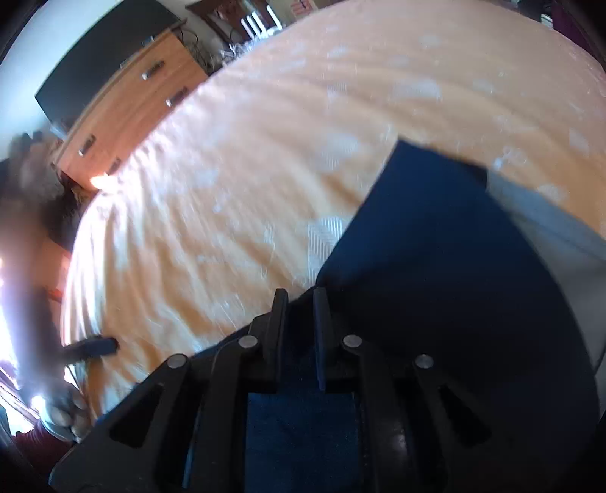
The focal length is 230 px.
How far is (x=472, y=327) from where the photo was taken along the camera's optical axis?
88 mm

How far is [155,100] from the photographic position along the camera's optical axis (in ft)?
2.374

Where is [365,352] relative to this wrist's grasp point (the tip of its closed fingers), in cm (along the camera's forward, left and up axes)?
(-6.0, -1.9, 0.3)

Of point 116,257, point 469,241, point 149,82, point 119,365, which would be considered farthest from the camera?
point 149,82

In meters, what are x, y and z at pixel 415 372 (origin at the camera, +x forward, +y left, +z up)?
(0.060, -0.035, -0.039)

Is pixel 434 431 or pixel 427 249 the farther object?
pixel 427 249

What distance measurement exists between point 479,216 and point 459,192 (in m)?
0.017

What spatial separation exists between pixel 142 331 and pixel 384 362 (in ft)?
0.683

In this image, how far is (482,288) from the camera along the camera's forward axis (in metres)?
0.089

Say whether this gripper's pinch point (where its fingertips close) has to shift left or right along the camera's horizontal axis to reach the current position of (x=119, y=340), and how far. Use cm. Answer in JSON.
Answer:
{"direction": "left", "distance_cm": 19.6}

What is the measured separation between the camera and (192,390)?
61mm

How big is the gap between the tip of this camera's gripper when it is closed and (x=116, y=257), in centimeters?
27.0

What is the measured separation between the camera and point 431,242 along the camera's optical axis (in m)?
0.105

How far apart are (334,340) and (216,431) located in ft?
0.162

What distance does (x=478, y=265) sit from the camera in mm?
92

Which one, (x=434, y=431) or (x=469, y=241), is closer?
(x=434, y=431)

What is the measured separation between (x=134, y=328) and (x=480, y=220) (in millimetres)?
285

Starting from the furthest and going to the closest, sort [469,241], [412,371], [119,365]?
1. [119,365]
2. [469,241]
3. [412,371]

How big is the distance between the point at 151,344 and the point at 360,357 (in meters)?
0.184

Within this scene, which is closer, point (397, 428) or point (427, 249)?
point (397, 428)

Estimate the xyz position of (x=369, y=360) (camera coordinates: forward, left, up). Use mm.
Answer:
(65, -21, -35)

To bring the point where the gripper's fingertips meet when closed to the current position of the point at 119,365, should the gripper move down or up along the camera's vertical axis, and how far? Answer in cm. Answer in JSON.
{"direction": "down", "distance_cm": 8.8}

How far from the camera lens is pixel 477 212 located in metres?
0.096

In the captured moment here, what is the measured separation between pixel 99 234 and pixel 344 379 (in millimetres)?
443

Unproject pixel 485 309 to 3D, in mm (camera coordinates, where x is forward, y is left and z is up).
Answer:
(87, -90, -30)

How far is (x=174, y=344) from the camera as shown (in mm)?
154

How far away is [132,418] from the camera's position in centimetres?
4.1
